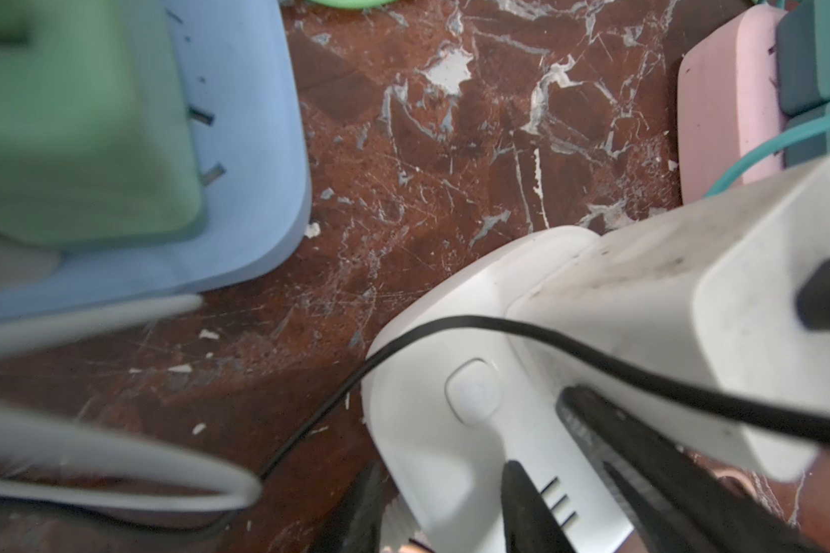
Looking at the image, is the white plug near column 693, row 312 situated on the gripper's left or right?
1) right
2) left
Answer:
1) right
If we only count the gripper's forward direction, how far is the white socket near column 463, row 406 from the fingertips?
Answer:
9 mm
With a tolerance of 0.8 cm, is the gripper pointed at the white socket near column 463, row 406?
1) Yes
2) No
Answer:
2) No
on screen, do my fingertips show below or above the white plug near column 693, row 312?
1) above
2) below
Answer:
2) below
